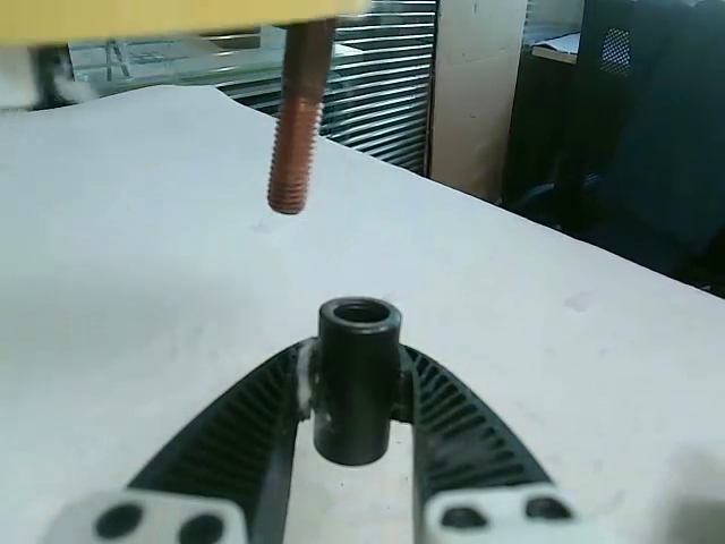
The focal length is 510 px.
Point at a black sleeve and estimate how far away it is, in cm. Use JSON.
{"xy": [357, 380], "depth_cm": 12.3}
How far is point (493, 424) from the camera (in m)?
0.101
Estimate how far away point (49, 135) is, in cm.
51.7
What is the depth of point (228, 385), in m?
0.275
